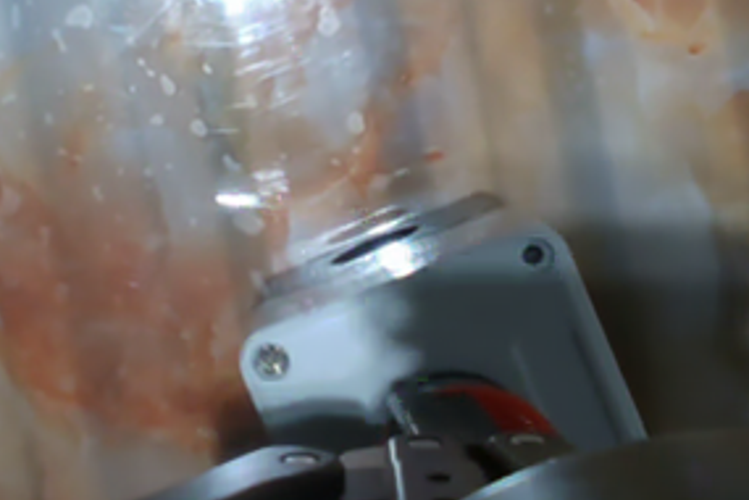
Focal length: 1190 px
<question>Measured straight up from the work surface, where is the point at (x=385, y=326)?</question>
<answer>2.8 inches.</answer>
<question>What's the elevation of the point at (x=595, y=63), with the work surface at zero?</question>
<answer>0.0 inches.</answer>
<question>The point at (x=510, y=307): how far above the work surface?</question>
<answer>2.8 inches.</answer>
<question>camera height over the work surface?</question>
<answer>12.3 inches.</answer>
